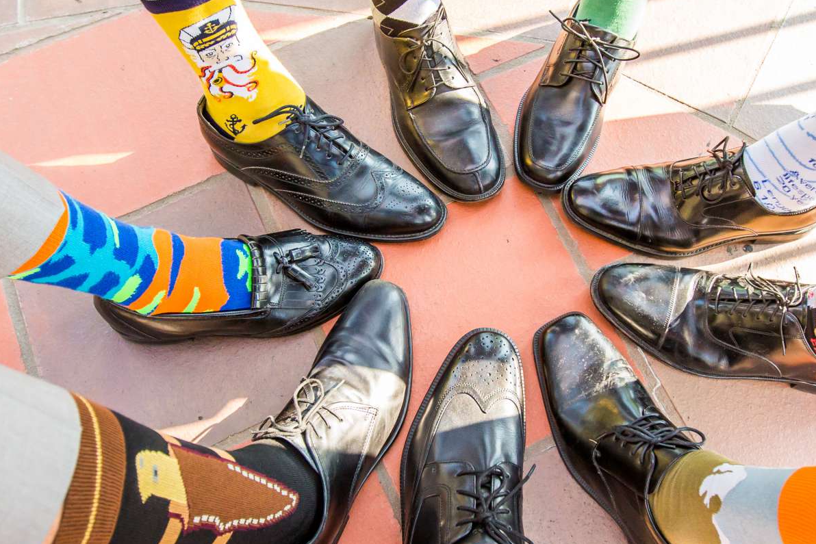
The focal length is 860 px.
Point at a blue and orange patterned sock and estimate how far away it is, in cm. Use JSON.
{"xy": [141, 264], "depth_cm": 69.0}
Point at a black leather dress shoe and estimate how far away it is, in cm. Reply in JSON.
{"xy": [461, 477], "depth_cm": 71.9}
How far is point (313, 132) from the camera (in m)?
0.820
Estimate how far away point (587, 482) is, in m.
0.757
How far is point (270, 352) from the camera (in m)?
0.810
